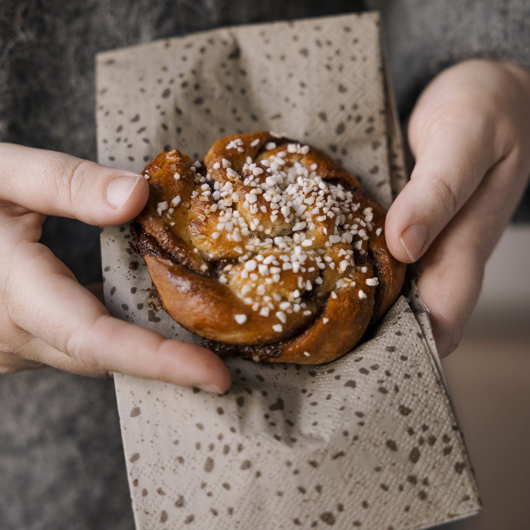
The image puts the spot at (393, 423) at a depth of 21.2 centimeters.
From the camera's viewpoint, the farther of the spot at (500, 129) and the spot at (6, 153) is the spot at (500, 129).
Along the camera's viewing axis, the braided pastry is 22.8 centimeters out.
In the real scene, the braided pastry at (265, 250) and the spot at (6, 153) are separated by 10.5 centimeters, point to point.
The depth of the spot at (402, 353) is 22.2 centimeters.
